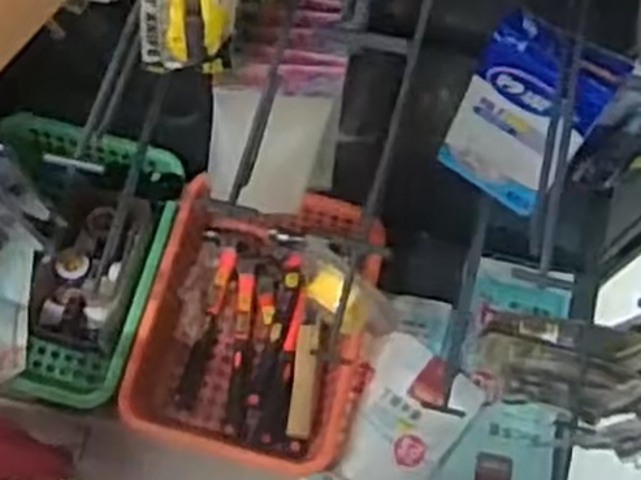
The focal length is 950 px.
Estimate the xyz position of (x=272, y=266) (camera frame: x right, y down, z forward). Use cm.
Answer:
(-6.9, 3.7, 135.9)

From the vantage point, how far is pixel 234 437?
1252 mm

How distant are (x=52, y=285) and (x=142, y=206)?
0.169 metres

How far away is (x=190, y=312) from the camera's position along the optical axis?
1327 mm

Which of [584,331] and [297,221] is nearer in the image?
[584,331]

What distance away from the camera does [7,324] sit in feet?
4.108

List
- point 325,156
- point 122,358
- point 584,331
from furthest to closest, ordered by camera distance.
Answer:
point 325,156 > point 122,358 > point 584,331

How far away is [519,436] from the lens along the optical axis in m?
1.301

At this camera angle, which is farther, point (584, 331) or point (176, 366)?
point (176, 366)

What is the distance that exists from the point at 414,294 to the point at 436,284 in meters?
0.033

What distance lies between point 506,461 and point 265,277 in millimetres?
410

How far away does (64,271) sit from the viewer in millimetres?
1316

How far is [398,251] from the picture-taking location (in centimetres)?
130.8

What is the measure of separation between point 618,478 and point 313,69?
834 mm

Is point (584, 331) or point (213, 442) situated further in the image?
point (213, 442)

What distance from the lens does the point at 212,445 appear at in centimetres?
127.5

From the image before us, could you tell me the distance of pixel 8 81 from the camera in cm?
98.7

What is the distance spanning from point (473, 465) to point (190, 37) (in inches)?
33.95

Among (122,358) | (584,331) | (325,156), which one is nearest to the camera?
(584,331)

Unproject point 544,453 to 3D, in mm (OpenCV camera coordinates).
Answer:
(300, 286, 1304)

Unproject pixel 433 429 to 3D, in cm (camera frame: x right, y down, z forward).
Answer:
(14.8, 25.0, 126.9)

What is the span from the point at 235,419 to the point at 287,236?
0.893ft

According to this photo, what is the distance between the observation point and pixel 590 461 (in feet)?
4.243
